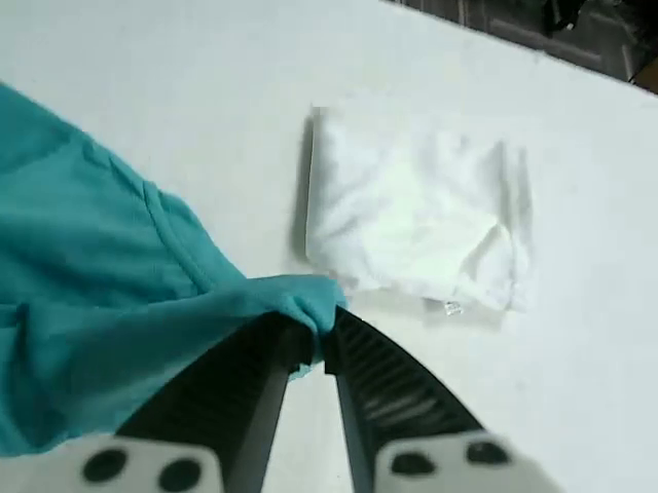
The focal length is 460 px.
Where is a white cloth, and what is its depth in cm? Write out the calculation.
Position in the image: (422, 205)
Endpoints: (308, 199), (531, 221)
Size in the image = sqrt((531 - 308)**2 + (221 - 199)**2) = 224 px
Physical size ~ 15.6 cm
Depth = focal length * physical size / size in the image = 460 * 15.6 / 224 = 32.0 cm
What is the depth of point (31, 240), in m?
0.236
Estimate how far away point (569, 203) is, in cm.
37.6
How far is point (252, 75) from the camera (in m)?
0.335
